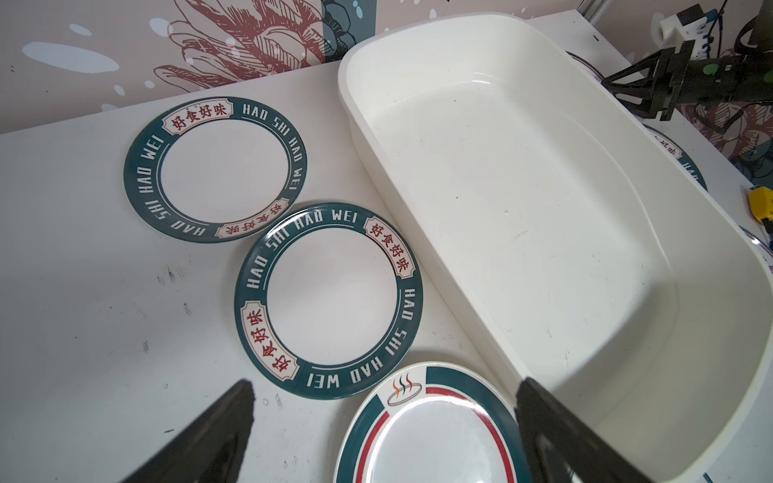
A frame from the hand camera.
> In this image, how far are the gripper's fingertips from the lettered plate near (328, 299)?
18.8 cm
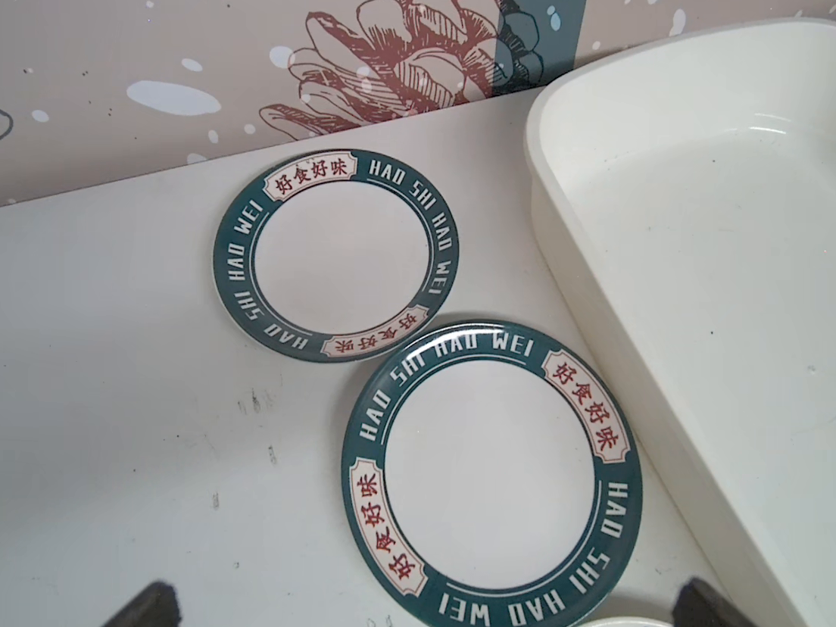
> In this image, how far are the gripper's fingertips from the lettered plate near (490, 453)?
23.3 cm
